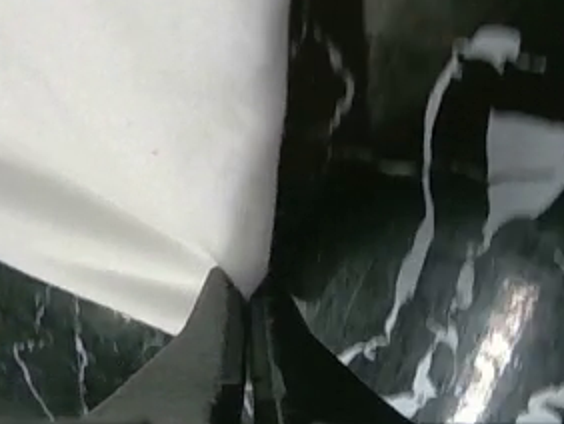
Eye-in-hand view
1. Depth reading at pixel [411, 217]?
approximately 13.6 cm
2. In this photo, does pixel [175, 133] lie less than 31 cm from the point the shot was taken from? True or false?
true
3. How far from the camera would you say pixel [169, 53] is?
approximately 13.3 cm
